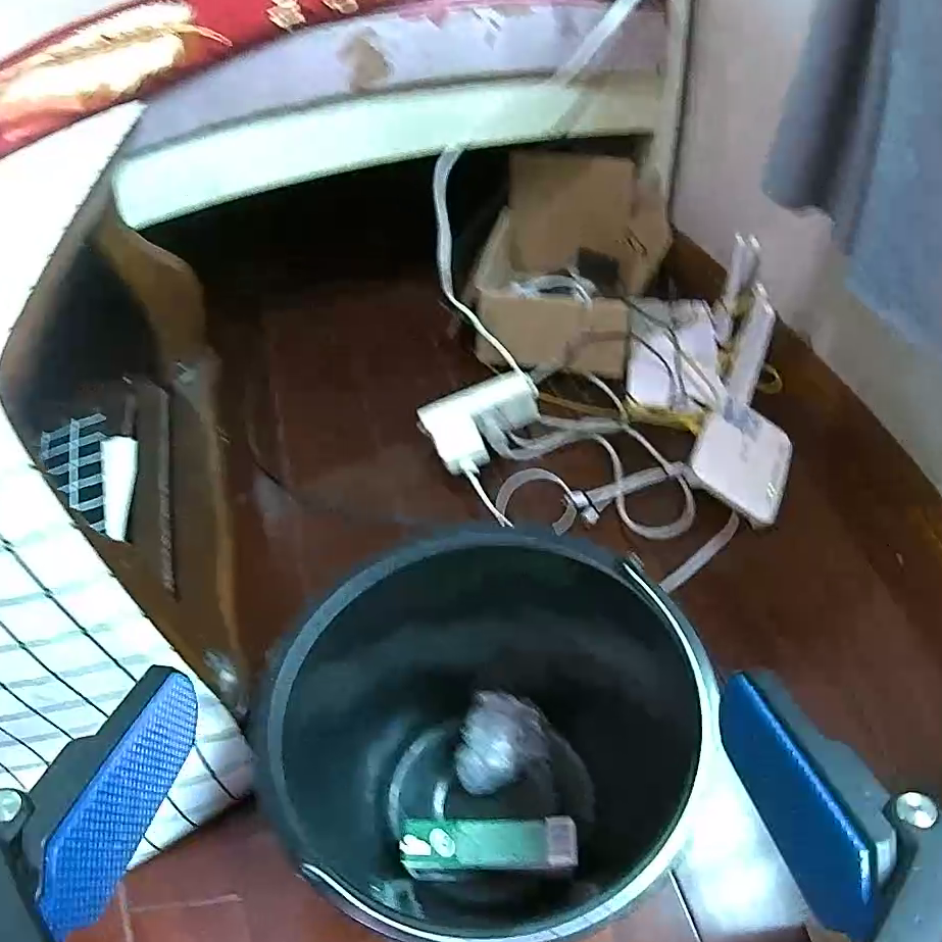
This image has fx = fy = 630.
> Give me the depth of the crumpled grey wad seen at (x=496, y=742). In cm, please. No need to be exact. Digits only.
48
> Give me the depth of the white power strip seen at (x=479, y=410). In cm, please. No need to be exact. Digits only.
70
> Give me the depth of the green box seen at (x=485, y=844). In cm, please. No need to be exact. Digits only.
41
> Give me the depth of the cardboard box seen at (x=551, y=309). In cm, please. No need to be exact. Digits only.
75
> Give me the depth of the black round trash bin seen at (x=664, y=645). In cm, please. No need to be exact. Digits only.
33
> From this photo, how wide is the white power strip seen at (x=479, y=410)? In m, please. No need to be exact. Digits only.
0.08
